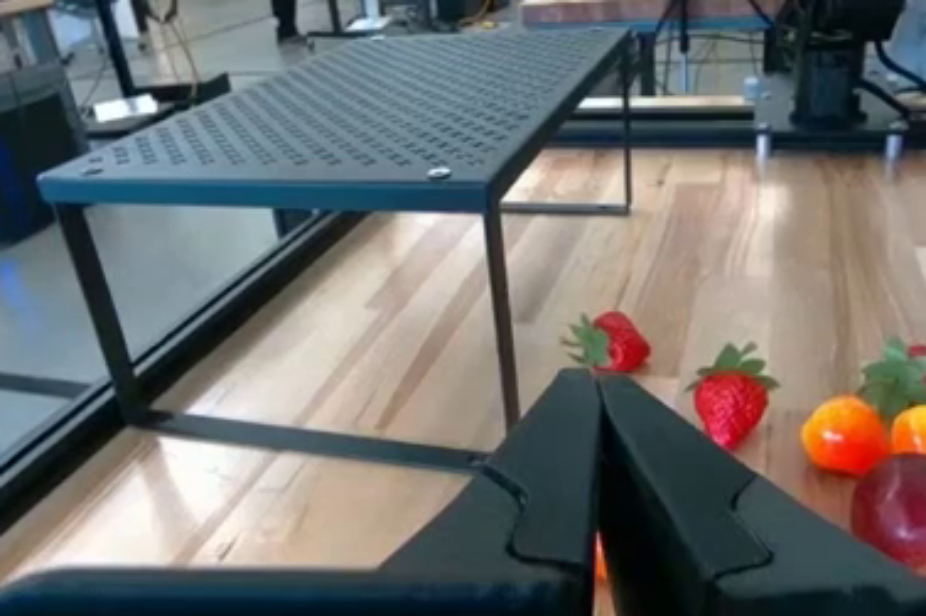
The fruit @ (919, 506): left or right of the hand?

right

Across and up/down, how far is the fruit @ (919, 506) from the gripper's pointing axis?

right 12.5 centimeters, down 10.8 centimeters

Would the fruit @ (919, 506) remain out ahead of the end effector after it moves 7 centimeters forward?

yes

